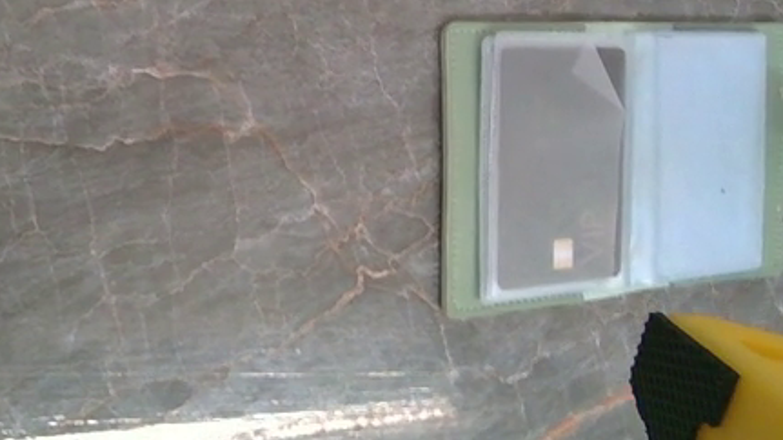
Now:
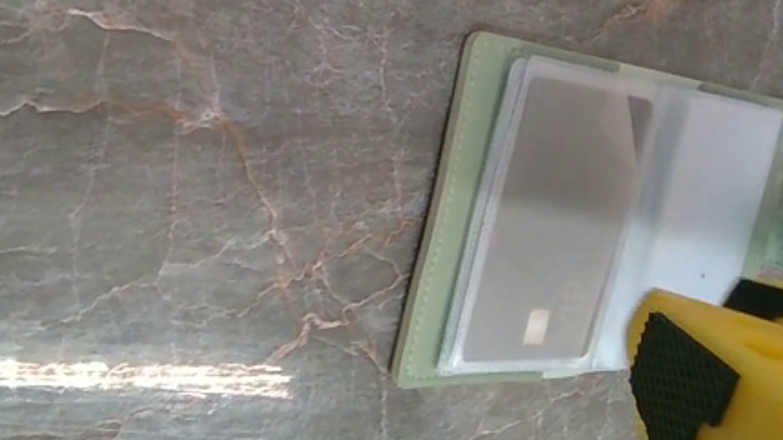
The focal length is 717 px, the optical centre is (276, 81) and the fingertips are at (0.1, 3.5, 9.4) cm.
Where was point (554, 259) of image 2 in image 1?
[564, 196]
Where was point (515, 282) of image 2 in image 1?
[531, 220]
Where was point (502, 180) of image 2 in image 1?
[496, 138]
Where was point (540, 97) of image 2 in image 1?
[513, 64]
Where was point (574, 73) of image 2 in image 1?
[542, 39]
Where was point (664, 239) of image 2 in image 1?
[671, 163]
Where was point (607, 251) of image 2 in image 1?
[615, 182]
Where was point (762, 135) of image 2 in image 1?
[746, 58]
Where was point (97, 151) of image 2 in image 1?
[171, 165]
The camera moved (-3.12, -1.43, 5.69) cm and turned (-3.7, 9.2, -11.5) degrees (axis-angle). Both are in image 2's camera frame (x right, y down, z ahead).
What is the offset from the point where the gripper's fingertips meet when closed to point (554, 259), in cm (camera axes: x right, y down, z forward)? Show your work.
Same point in image 1: (564, 196)
Lens distortion: small
With the camera's turn undone = (564, 196) rotated by (3.7, -9.2, 11.5) degrees = (414, 186)
Parallax in x = 414 - 554 = -140 px
Pixels from centre = 414 - 276 = 138 px
Depth = (focal length * move right - pixels from centre * move ahead) / parallax = (717 * (-3.12) - 138 * 5.69) / (-140) = (-2237.04 - 785.22) / (-140) = -3022.26 / (-140) = 21.6 cm
Right of the camera = (x - centre x) * depth / focal length = (554 - 276) * 21.6 / 717 = 8.4 cm
Down from the camera = (y - centre y) * depth / focal length = (259 - 81) * 21.6 / 717 = 5.4 cm
Offset = (right, down, depth) - fingertips = (8.4, 5.4, 21.6) - (0.1, 3.5, 9.4) = (8.3, 1.9, 12.2) cm
Between the fingers? no
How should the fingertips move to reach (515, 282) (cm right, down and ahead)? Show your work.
Same point in image 1: (531, 220)
Lens distortion: small
With the camera's turn undone = (531, 220) rotated by (3.7, -9.2, 11.5) degrees = (380, 202)
Parallax in x = 380 - 515 = -135 px
Pixels from centre = 380 - 276 = 104 px
Depth = (focal length * move right - pixels from centre * move ahead) / parallax = (717 * (-3.12) - 104 * 5.69) / (-135) = (-2237.04 - 591.76) / (-135) = -2828.8 / (-135) = 21.0 cm
Right of the camera = (x - centre x) * depth / focal length = (515 - 276) * 21.0 / 717 = 7.0 cm
Down from the camera = (y - centre y) * depth / focal length = (282 - 81) * 21.0 / 717 = 5.9 cm
Offset = (right, down, depth) - fingertips = (7.0, 5.9, 21.0) - (0.1, 3.5, 9.4) = (6.9, 2.4, 11.6) cm
Between the fingers? no
